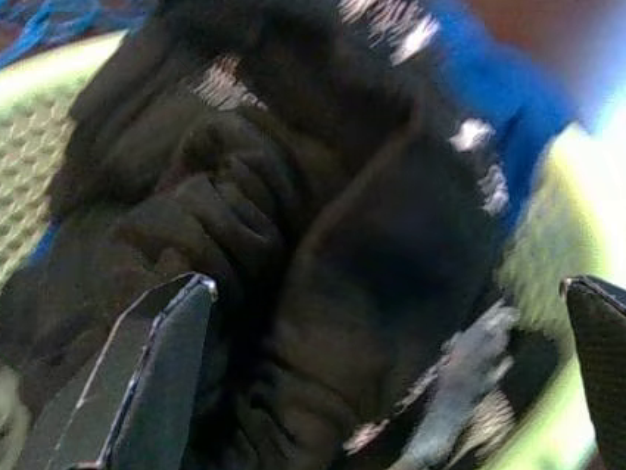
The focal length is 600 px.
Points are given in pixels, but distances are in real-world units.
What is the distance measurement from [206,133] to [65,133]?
14.6cm

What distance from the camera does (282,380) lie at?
0.169 metres

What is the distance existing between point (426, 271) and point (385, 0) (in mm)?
95

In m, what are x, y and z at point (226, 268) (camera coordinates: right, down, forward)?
(-0.023, 0.009, 0.164)

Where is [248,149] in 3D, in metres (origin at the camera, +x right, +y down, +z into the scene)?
(-0.019, -0.025, 0.180)

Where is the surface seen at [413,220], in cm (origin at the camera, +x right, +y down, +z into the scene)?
(2.8, -0.4, 16.7)

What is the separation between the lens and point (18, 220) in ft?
0.989

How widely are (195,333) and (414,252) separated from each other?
82 millimetres

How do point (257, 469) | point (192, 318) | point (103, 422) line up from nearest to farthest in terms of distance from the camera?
1. point (103, 422)
2. point (192, 318)
3. point (257, 469)

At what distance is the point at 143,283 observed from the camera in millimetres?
150

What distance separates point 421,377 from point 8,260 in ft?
0.718

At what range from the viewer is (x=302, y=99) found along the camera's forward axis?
0.193 meters

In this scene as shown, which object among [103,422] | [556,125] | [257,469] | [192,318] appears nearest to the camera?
[103,422]

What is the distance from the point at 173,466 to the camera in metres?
0.089

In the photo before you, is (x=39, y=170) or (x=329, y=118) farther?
(x=39, y=170)

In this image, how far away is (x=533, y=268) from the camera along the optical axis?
24.8 centimetres

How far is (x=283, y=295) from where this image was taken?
0.176 metres

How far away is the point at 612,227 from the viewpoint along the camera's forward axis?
20.3 cm

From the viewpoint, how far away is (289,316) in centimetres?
17.4

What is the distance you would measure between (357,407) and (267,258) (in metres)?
0.049

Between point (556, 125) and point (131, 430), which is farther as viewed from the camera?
point (556, 125)

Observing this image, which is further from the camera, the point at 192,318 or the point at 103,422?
the point at 192,318

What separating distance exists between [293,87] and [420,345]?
3.57 inches
